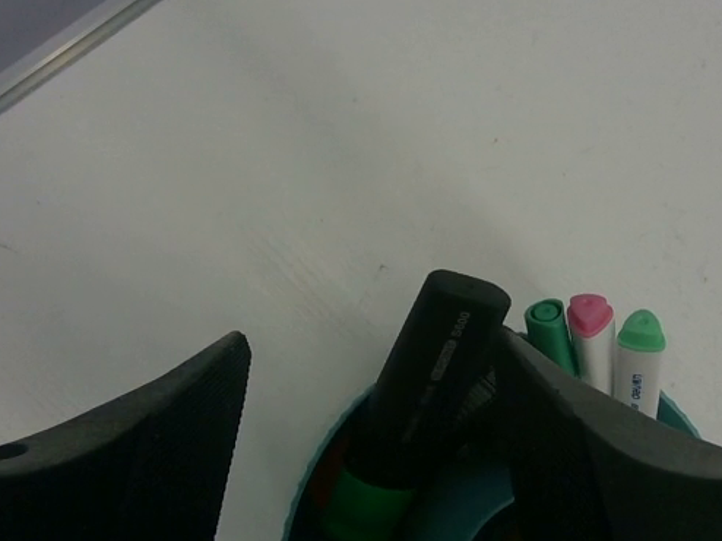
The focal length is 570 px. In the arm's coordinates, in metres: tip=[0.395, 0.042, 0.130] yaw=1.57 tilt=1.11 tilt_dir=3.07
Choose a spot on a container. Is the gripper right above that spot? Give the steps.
Container: pixel (303, 512)
Where the gripper would land: (341, 402)
Gap right in the image ≈ -0.015 m
Gap up in the image ≈ -0.038 m
Image right, in the arm's axes = (cos(yaw), sin(yaw)) = (cos(1.57), sin(1.57)) = (0.001, 1.000)
Image up, in the arm's axes = (-sin(yaw), cos(yaw)) = (-1.000, 0.001)
Move = gap right × image right + gap up × image up = -0.015 × (0.001, 1.000) + (-0.038) × (-1.000, 0.001) = (0.038, -0.015) m
Goal = tip + move = (0.395, 0.042) + (0.038, -0.015) = (0.433, 0.027) m
Distance to move = √(0.038² + (-0.015)²) = 0.041 m
Lined up (within 0.02 m)? 0.041 ≥ 0.02, so no
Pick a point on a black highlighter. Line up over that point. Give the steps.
Black highlighter: pixel (434, 354)
Where the gripper would land: (341, 402)
Gap right in the image ≈ 0.020 m
Gap up in the image ≈ 0.007 m
Image right, in the arm's axes = (cos(yaw), sin(yaw)) = (cos(1.57), sin(1.57)) = (0.001, 1.000)
Image up, in the arm's axes = (-sin(yaw), cos(yaw)) = (-1.000, 0.001)
Move = gap right × image right + gap up × image up = 0.020 × (0.001, 1.000) + 0.007 × (-1.000, 0.001) = (-0.007, 0.020) m
Goal = tip + move = (0.395, 0.042) + (-0.007, 0.020) = (0.388, 0.062) m
Distance to move = √((-0.007)² + 0.020²) = 0.021 m
Lined up to begin with (within 0.02 m)? 0.021 ≥ 0.02, so no
